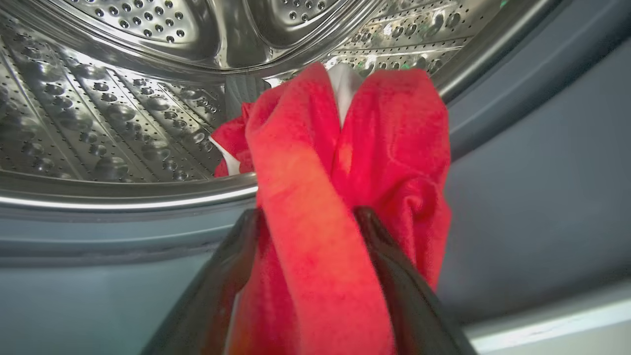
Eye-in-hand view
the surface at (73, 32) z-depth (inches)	11
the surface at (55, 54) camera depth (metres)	0.27
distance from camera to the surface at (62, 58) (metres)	0.27
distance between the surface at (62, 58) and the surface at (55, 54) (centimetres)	1
